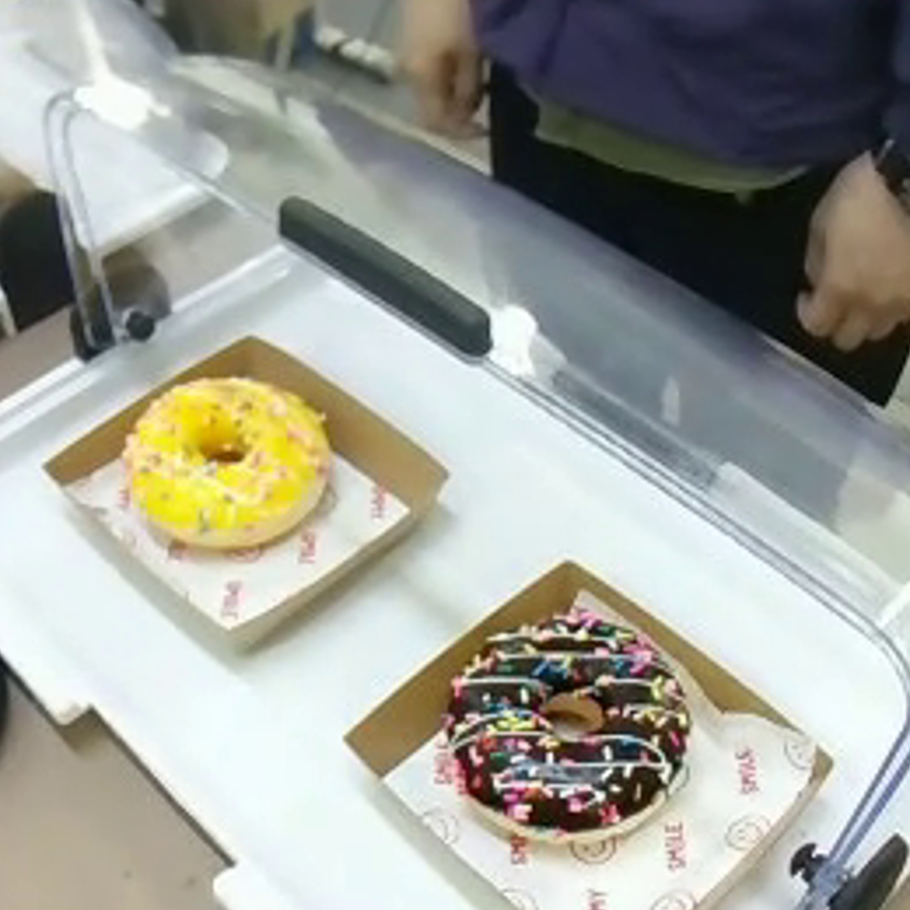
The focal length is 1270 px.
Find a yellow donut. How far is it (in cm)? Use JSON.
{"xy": [229, 456], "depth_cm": 58.6}
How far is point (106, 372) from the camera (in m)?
0.625
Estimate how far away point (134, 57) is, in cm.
51.9
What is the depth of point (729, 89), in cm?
67.5
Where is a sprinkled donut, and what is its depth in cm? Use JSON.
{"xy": [572, 719], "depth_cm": 45.9}
